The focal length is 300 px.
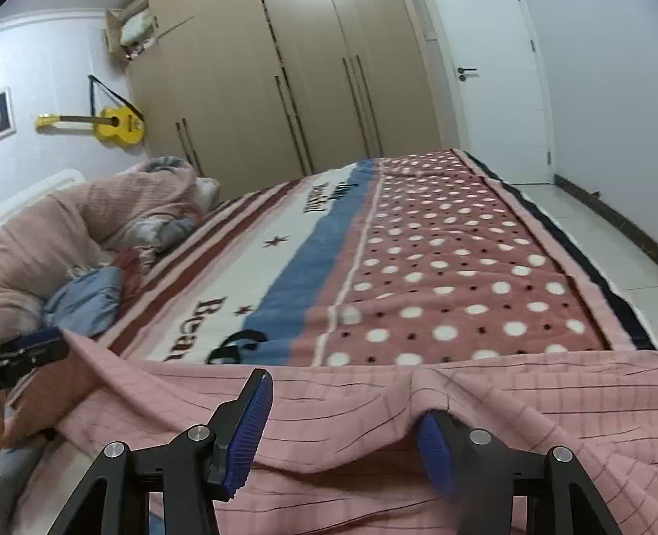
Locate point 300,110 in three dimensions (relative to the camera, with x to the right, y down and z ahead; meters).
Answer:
(-0.180, -0.989, 1.683)

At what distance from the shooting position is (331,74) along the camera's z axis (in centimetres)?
153.5

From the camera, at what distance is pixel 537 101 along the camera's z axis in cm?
169.3

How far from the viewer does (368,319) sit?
0.274 metres

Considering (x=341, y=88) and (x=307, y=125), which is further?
(x=307, y=125)

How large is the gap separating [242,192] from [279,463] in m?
2.051

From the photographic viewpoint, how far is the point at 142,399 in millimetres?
191

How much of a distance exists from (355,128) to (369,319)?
1.680 meters

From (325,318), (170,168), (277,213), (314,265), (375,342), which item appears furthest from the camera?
(170,168)

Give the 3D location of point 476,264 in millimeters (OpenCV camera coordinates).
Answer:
(163, -6, 303)

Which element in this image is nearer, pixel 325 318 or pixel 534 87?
pixel 325 318

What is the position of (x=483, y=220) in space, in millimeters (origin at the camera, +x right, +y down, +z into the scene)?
(230, -76, 403)

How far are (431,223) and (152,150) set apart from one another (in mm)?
2368

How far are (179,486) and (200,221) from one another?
109.4 cm

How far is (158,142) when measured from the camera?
192.9 centimetres

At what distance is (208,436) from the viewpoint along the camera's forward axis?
0.223 ft

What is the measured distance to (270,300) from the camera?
362 millimetres

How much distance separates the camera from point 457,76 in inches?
70.78

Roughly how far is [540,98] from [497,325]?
257.3 centimetres

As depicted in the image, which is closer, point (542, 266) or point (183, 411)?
point (183, 411)

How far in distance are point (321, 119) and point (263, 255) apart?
148.6 cm

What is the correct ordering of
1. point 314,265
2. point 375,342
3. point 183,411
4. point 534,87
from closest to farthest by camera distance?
point 183,411 < point 375,342 < point 314,265 < point 534,87

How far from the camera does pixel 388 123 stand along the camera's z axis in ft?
5.353
